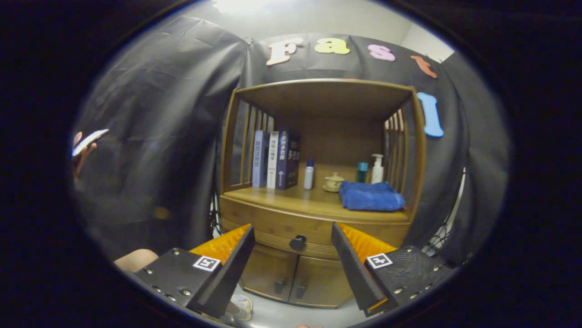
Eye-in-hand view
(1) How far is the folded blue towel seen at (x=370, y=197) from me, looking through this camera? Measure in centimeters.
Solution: 35.0 centimeters, roughly.
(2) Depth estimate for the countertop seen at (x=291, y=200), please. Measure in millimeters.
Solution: About 440 millimeters.
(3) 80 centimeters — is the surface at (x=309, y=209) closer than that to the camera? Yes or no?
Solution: yes
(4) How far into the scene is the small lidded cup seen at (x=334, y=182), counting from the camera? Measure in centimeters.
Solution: Close to 56.2 centimeters.
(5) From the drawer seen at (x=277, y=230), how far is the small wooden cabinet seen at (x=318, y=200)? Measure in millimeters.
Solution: About 166 millimeters, straight-line.
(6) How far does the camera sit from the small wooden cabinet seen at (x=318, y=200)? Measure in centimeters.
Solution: It's 45.3 centimeters away.
